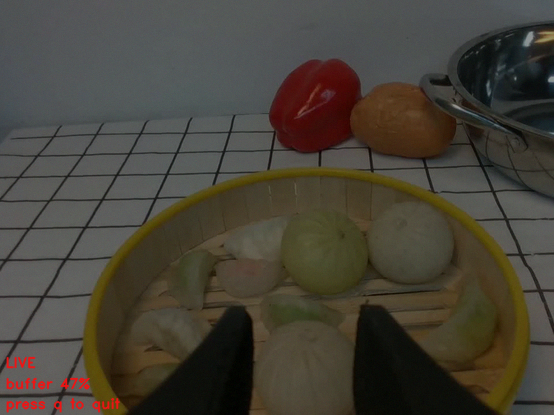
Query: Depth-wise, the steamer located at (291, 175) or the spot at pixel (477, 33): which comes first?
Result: The steamer located at (291, 175).
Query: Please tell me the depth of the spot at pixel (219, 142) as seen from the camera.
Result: 50.5 cm.
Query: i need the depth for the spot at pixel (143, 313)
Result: 30.6 cm.
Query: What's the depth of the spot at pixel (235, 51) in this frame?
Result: 50.8 cm.
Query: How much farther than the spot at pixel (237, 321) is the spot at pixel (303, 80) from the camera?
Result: 35.3 cm.
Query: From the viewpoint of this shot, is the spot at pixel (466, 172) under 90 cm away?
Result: Yes.
